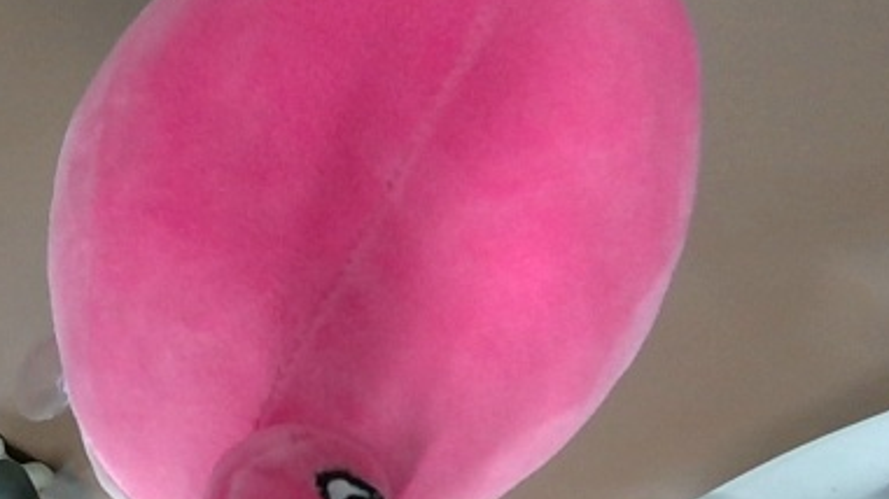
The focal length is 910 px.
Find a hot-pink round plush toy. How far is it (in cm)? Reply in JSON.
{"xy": [379, 166], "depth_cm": 16.4}
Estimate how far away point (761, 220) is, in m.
0.554
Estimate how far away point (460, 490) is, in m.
0.168
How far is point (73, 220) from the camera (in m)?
0.181
